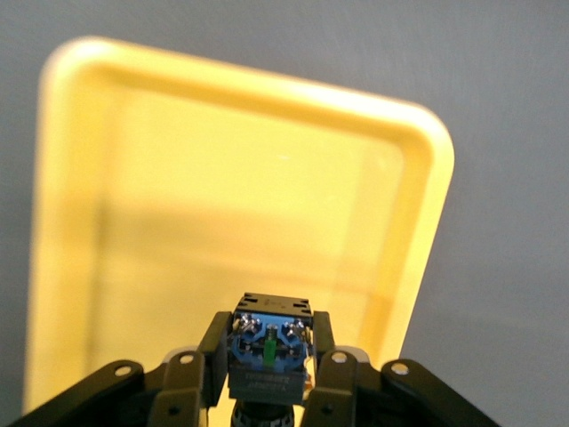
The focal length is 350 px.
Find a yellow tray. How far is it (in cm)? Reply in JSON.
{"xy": [200, 181], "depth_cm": 25.1}
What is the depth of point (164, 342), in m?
0.276
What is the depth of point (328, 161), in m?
0.248
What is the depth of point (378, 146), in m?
0.246
